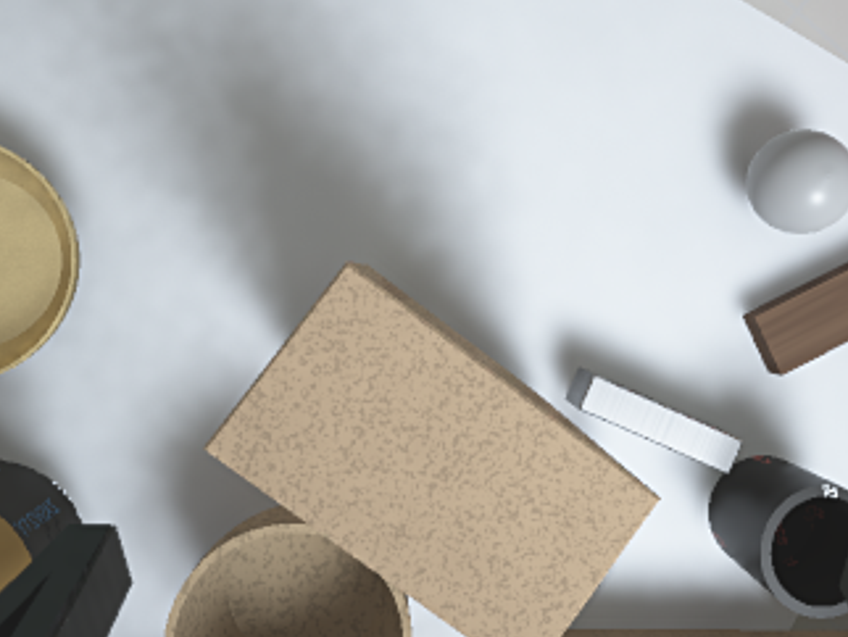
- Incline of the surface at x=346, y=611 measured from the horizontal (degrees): 0
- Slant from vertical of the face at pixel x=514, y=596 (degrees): 90
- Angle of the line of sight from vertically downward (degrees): 4
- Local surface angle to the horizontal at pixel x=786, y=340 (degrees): 1
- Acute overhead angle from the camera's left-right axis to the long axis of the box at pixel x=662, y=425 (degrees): 24
